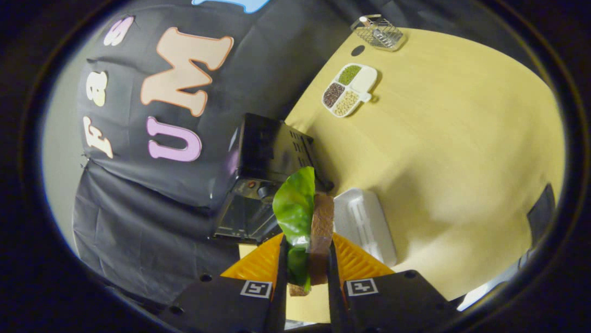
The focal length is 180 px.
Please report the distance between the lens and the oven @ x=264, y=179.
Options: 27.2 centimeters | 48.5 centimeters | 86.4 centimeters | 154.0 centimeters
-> 27.2 centimeters
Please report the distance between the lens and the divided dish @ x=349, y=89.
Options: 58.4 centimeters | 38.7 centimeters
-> 38.7 centimeters
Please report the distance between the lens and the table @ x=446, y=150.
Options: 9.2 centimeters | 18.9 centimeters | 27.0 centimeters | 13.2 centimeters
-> 18.9 centimeters
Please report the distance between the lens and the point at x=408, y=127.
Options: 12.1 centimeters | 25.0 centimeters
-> 25.0 centimeters
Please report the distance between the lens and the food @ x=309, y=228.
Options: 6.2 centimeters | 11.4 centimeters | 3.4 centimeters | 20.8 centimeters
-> 11.4 centimeters
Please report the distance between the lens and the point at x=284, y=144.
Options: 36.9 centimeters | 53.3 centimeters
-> 36.9 centimeters
